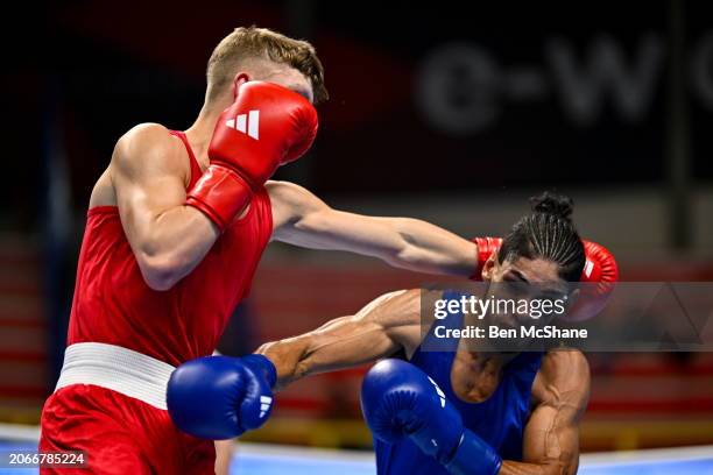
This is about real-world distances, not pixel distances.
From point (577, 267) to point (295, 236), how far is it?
0.79 metres

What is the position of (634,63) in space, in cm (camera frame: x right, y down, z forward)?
(225, -141, 1833)

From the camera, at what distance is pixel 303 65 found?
5625mm

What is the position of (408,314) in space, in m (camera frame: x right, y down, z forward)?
(0.13, 0.20, 5.90)

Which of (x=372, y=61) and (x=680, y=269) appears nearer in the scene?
(x=680, y=269)

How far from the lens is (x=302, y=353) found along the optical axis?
571 cm

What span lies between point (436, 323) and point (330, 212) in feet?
1.51

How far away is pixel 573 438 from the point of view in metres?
5.69

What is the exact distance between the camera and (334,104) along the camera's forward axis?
19.3 meters

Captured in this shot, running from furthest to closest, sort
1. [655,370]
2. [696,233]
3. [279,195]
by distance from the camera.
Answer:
[696,233] > [655,370] > [279,195]

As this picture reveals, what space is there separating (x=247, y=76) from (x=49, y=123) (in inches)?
368

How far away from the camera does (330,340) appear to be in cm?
579

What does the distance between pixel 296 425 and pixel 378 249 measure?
863cm

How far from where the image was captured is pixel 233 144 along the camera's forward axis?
5070 mm

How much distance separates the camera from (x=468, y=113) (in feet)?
62.3

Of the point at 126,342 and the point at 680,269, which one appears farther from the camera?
the point at 680,269

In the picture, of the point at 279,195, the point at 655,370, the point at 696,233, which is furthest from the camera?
the point at 696,233

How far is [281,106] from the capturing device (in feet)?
17.1

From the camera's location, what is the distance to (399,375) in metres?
5.26

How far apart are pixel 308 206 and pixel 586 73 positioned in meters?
12.7

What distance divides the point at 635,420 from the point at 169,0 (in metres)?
6.37

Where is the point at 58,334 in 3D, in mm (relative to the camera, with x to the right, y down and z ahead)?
(-1946, 636, 14820)

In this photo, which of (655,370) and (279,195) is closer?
(279,195)
